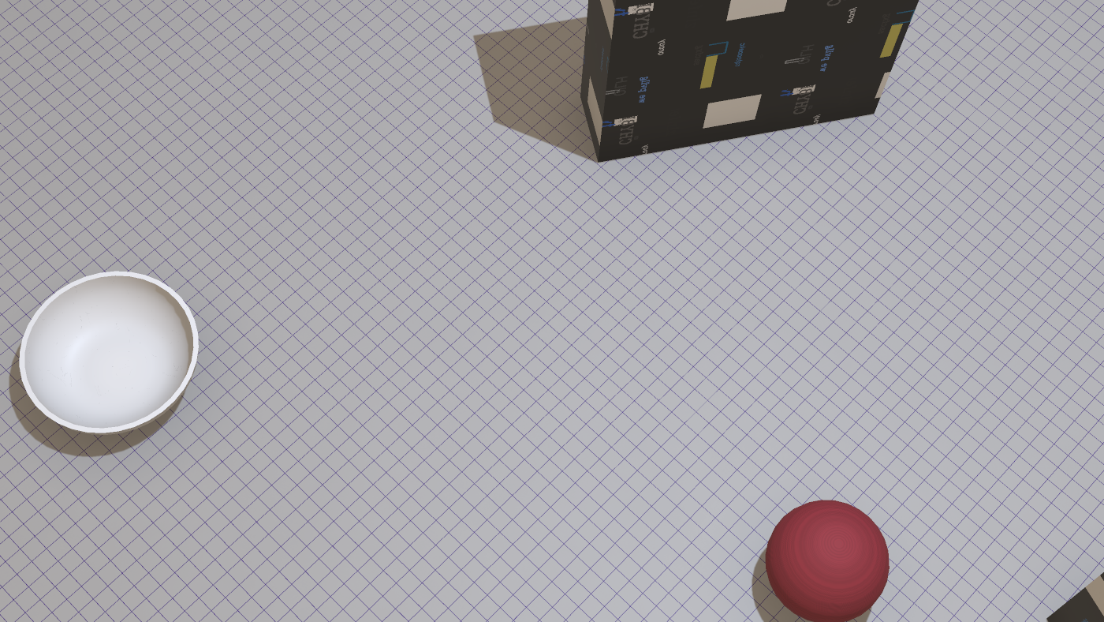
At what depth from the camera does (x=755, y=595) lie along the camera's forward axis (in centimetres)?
90.2

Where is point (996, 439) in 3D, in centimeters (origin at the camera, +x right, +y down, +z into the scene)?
(26.7, 7.7, 94.7)

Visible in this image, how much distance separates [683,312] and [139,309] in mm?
332

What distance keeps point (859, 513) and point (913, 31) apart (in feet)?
1.22

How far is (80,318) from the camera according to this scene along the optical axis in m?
0.95

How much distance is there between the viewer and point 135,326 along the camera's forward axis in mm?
957

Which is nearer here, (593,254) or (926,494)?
(926,494)

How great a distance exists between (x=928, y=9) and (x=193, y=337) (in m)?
0.54

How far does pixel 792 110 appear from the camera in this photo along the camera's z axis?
3.330 feet

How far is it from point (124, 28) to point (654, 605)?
51.9cm

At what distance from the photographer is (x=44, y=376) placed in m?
0.93

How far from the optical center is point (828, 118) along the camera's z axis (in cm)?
103.5

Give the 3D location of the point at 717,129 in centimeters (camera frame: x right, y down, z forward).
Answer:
(10.6, -11.7, 101.5)

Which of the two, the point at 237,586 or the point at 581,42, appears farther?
the point at 581,42

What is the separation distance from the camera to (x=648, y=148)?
101.9 centimetres

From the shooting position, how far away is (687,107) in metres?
0.98

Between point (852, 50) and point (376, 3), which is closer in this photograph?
point (852, 50)
